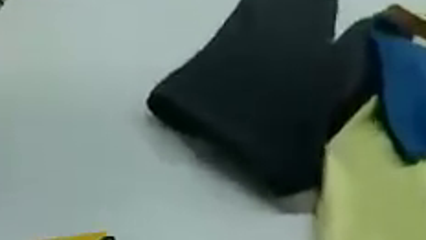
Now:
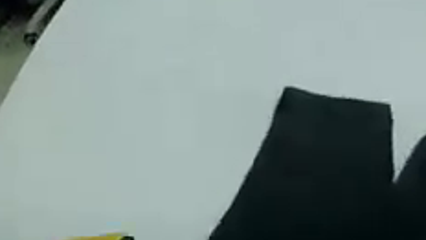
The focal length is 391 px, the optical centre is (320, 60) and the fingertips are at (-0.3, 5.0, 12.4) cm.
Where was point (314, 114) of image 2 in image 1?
out of view
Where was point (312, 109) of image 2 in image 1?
out of view
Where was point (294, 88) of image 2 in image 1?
out of view
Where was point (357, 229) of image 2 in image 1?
[299, 64]
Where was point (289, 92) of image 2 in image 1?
out of view
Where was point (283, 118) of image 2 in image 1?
out of view
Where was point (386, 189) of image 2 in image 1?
[326, 45]
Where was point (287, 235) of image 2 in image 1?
[245, 61]
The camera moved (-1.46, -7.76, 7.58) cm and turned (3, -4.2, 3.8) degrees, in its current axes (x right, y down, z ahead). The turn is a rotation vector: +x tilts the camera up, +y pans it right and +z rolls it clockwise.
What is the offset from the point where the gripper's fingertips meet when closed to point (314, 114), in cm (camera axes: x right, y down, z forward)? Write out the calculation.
Same point in image 1: out of view, so can't triangulate
Estimated depth ≈ 28.7 cm
Right of the camera = (x − centre x) × depth / focal length = (314 − 320) × 28.7 / 391 = -0.4 cm
Down from the camera = (y − centre y) × depth / focal length = (114 − 60) × 28.7 / 391 = 4.0 cm
Offset = (right, down, depth) − fingertips = (-0.4, 4.0, 28.7) − (-0.3, 5.0, 12.4) = (-0.1, -1.0, 16.3) cm
Would closing now pinch that exact spot? no
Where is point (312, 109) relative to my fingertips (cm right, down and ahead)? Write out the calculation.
Same point in image 1: out of view, so can't triangulate
Estimated depth ≈ 29.0 cm
Right of the camera = (x − centre x) × depth / focal length = (312 − 320) × 29.0 / 391 = -0.6 cm
Down from the camera = (y − centre y) × depth / focal length = (109 − 60) × 29.0 / 391 = 3.6 cm
Offset = (right, down, depth) − fingertips = (-0.6, 3.6, 29.0) − (-0.3, 5.0, 12.4) = (-0.3, -1.4, 16.6) cm
Would closing now pinch that exact spot? no
